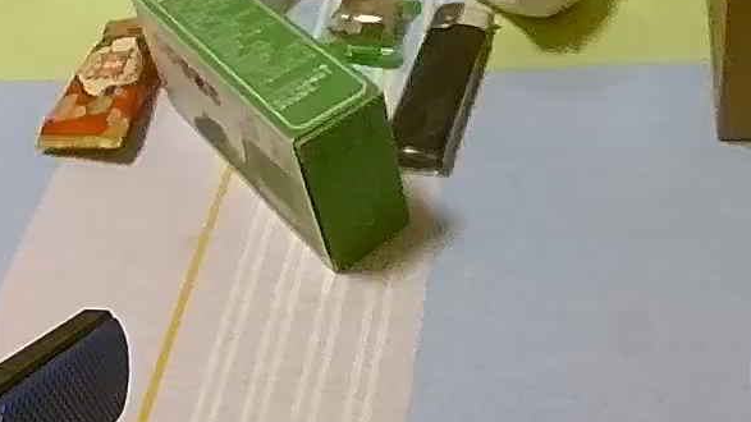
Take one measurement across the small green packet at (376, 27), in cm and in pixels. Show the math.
Real size ~ 3.2 cm
Edges: (331, 11), (405, 38)
Apparent size = sqrt((405 - 331)**2 + (38 - 11)**2) = 79 px
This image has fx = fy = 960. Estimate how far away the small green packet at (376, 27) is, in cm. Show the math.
Distance = focal length * real size / apparent size = 960 * 3.2 / 79 = 38.9 cm
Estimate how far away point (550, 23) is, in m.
0.37
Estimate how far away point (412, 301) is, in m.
0.28
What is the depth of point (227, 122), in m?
0.30
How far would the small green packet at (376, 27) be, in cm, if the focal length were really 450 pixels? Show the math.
Distance = focal length * real size / apparent size = 450 * 3.2 / 79 = 18.2 cm
